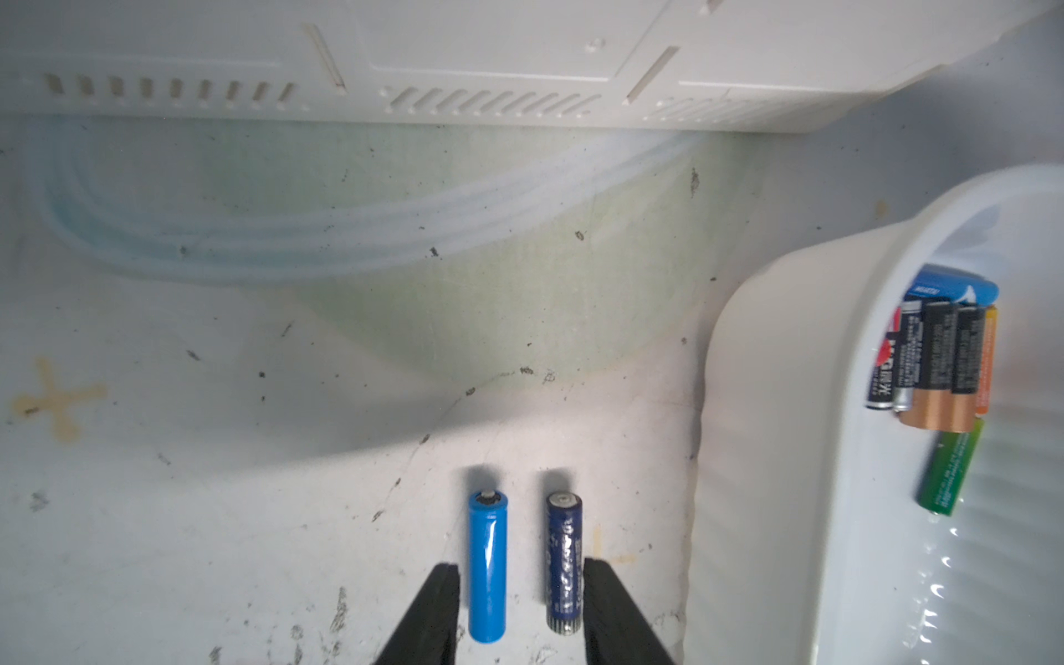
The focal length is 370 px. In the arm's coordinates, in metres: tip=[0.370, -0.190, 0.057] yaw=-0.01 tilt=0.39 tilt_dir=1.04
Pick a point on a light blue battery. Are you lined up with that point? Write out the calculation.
Light blue battery: at (489, 502)
Going straight down, the gripper lands at: (501, 492)
Offset right in the picture ~ -0.004 m
Offset up in the picture ~ -0.002 m
Picture right, in the arm's axes = (cos(yaw), sin(yaw)) = (cos(-0.01), sin(-0.01)) = (1.000, -0.010)
Picture up, in the arm's axes = (-sin(yaw), cos(yaw)) = (0.010, 1.000)
Move = offset right * picture right + offset up * picture up = -0.004 * (1.000, -0.010) + (-0.002) * (0.010, 1.000) = (-0.004, -0.002) m
New position = tip + move = (0.370, -0.190) + (-0.004, -0.002) = (0.366, -0.192) m
Length of the move = sqrt((-0.004)**2 + (-0.002)**2) = 0.004 m
Lined up (within 0.02 m)? 0.004 < 0.02, so yes
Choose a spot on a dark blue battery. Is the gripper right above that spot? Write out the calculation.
Dark blue battery: at (563, 502)
Going straight down, the gripper lands at: (501, 492)
Offset right in the picture ~ 0.022 m
Offset up in the picture ~ -0.006 m
Picture right, in the arm's axes = (cos(yaw), sin(yaw)) = (cos(-0.01), sin(-0.01)) = (1.000, -0.010)
Picture up, in the arm's axes = (-sin(yaw), cos(yaw)) = (0.010, 1.000)
Move = offset right * picture right + offset up * picture up = 0.022 * (1.000, -0.010) + (-0.006) * (0.010, 1.000) = (0.022, -0.006) m
New position = tip + move = (0.370, -0.190) + (0.022, -0.006) = (0.392, -0.196) m
Length of the move = sqrt(0.022**2 + (-0.006)**2) = 0.023 m
Lined up (within 0.02 m)? 0.023 >= 0.02, so no
